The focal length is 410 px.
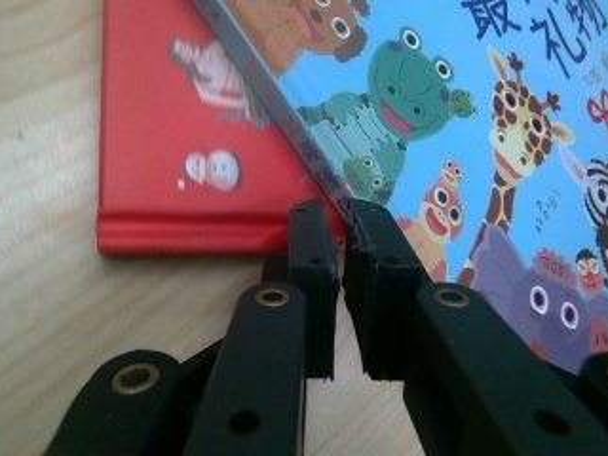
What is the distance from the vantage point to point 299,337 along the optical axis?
0.198ft

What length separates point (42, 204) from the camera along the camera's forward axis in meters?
0.092

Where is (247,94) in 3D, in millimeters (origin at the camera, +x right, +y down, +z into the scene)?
(-15, -36, 109)

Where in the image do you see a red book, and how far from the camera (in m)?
(177, 143), 0.098 m

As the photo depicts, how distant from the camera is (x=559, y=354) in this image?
149 mm

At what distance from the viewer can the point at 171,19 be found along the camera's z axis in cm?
10.4

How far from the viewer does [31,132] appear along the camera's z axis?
9.4cm

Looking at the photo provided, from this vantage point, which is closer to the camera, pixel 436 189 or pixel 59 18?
pixel 59 18

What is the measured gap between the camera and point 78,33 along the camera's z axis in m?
0.103

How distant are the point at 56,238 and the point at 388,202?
83 mm

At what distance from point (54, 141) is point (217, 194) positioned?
40 mm

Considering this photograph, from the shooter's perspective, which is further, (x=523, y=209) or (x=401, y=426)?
(x=523, y=209)

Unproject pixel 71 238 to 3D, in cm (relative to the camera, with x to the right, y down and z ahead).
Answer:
(-5.4, 0.2, 9.3)

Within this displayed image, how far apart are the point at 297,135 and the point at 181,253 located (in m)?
0.043

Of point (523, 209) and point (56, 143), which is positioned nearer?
point (56, 143)

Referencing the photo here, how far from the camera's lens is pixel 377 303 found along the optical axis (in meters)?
0.077

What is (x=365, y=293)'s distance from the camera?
8.0 centimetres

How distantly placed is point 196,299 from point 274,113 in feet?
0.174
